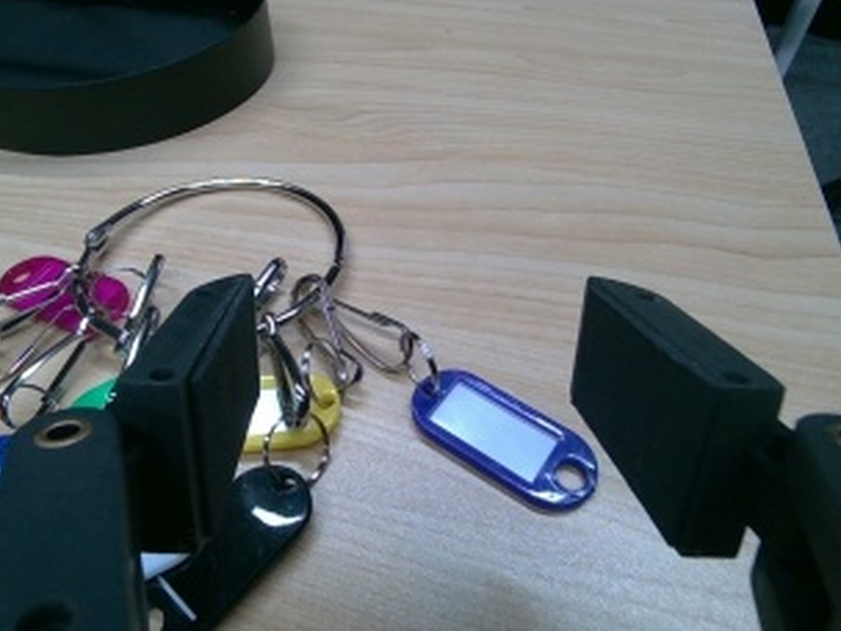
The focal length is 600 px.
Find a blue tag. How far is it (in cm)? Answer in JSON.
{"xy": [502, 438], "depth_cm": 14.4}
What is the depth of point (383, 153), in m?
0.238
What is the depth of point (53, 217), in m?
0.218
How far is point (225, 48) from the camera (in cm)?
24.9
